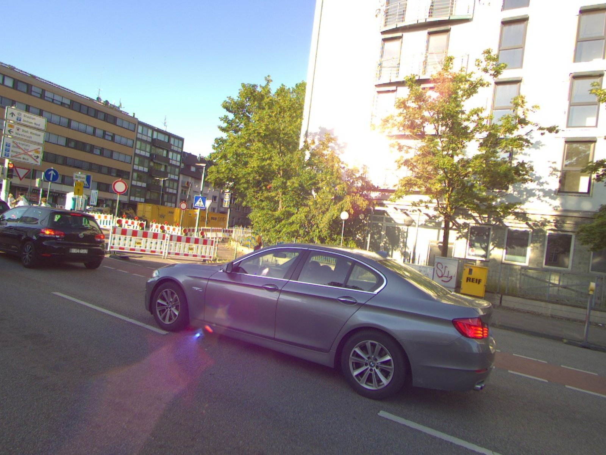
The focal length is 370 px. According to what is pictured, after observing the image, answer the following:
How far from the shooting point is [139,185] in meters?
69.5

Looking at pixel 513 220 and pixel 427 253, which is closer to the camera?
pixel 513 220

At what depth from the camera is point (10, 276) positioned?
752 centimetres

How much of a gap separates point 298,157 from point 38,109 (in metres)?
53.2

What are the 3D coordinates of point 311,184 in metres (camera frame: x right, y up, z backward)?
(0.39, 2.04, -18.45)

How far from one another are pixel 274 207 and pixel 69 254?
1336 cm

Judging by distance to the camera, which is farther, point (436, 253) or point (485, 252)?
point (485, 252)

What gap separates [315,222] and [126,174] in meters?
60.6

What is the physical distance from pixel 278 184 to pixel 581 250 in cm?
1366

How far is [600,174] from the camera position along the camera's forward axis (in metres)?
13.3

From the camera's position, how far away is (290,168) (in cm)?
1967

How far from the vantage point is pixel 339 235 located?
17622mm

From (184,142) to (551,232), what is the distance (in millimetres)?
73877

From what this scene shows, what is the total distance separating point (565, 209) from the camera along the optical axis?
54.6ft

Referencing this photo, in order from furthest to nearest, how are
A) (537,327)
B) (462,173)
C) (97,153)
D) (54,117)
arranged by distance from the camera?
(97,153) → (54,117) → (462,173) → (537,327)

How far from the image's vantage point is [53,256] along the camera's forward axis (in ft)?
27.9

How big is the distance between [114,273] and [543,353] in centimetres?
1018

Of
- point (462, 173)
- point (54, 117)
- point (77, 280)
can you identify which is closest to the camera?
point (77, 280)

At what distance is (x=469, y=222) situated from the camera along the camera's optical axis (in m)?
18.3

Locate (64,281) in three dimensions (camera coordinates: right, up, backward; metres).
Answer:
(-5.10, -1.10, -7.84)

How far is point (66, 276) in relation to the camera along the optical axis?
27.5 ft

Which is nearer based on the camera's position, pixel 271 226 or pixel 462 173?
pixel 462 173

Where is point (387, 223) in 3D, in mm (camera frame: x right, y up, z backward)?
(4527, 226, -20127)
